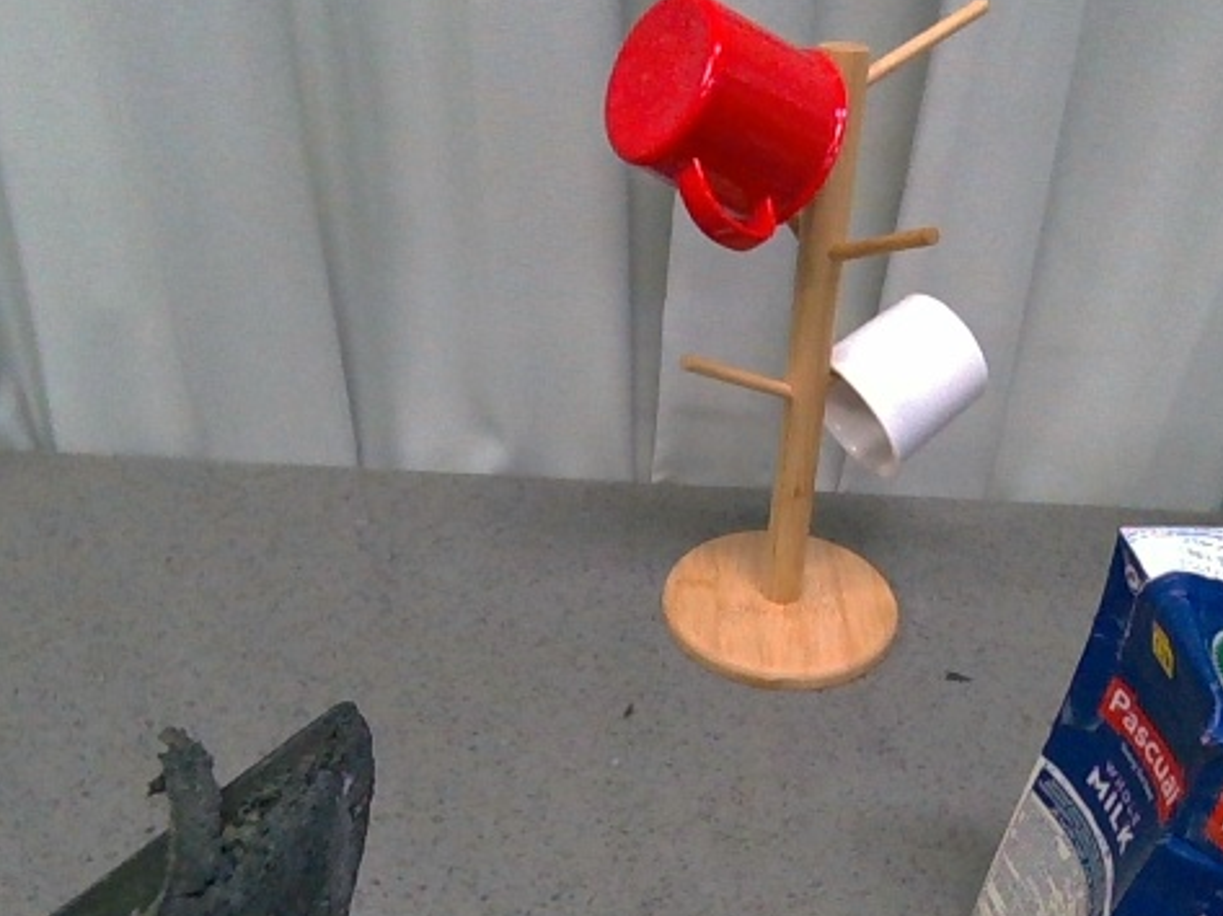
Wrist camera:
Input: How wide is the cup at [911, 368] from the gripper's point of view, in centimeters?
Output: roughly 6.3 centimeters
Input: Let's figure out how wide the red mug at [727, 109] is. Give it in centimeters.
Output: roughly 9.2 centimeters
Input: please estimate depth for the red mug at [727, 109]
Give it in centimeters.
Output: roughly 36.9 centimeters
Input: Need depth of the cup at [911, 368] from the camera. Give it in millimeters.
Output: roughly 494 millimeters
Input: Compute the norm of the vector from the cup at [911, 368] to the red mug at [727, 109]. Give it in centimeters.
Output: roughly 17.0 centimeters
